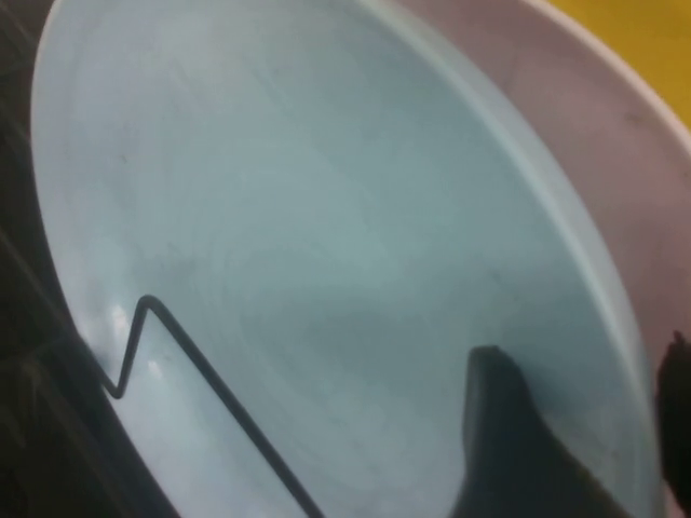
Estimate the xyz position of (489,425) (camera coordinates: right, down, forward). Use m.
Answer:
(0.019, 0.020, 0.082)

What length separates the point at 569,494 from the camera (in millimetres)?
62

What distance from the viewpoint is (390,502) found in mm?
157

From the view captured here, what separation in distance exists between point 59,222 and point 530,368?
0.143 metres

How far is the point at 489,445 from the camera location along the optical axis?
0.251 feet

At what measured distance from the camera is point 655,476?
0.348 feet

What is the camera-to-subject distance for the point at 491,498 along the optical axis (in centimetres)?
6.2

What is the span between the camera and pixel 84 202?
0.191 m

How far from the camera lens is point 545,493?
6.2 cm

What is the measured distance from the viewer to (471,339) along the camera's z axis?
126 mm

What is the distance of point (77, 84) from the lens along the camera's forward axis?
16.5 centimetres

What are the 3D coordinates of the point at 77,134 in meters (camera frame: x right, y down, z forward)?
(-0.070, -0.036, 0.177)

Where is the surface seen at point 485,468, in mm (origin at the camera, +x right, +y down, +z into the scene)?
(16, 22, 70)
